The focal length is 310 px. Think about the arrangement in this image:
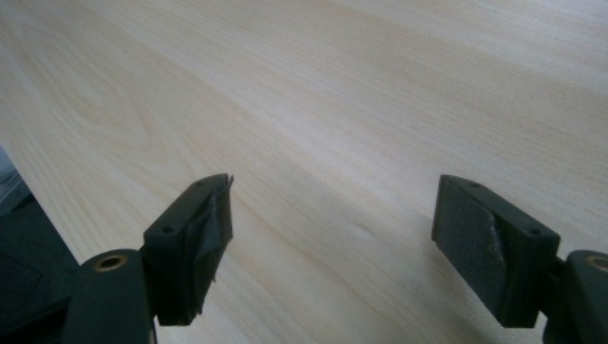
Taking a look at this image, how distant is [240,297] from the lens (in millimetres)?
134

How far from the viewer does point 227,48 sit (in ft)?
0.644

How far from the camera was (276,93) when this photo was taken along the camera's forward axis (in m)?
0.171

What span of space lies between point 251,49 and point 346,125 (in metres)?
0.084

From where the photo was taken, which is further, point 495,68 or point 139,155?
point 139,155

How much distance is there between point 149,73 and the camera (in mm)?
210

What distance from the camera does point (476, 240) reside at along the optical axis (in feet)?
0.256

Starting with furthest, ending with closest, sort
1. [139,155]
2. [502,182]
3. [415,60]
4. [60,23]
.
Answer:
[60,23] > [139,155] > [415,60] > [502,182]

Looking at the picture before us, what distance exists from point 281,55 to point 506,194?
0.133 m

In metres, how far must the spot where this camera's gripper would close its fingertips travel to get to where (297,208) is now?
0.033

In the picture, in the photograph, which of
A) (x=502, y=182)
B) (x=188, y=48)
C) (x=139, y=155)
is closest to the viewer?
(x=502, y=182)

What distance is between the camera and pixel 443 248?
10.0 cm

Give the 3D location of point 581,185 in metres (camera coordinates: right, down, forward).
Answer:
(0.101, 0.005, 0.112)

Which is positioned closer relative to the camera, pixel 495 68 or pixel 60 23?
pixel 495 68

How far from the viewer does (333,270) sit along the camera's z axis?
12.7 centimetres

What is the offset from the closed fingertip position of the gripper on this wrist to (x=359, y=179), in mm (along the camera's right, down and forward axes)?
(16, -3, 26)

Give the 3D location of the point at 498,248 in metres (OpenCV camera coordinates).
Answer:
(0.045, 0.018, 0.071)

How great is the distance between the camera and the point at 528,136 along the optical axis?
0.406 feet

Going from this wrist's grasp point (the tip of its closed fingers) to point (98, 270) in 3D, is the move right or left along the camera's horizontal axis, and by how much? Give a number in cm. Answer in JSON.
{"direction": "left", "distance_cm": 4.9}

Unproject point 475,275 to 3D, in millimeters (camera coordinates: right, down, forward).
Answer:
(44, 27, 79)

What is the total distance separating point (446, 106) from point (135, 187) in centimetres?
16.7

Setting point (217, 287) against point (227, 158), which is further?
point (227, 158)

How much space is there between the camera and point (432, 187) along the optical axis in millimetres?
127

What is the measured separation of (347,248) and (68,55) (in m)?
0.273

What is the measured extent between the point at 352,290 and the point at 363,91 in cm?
9.3

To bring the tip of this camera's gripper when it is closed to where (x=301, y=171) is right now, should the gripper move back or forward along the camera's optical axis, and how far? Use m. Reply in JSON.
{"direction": "forward", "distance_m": 0.036}

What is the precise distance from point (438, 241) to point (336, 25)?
0.129 m
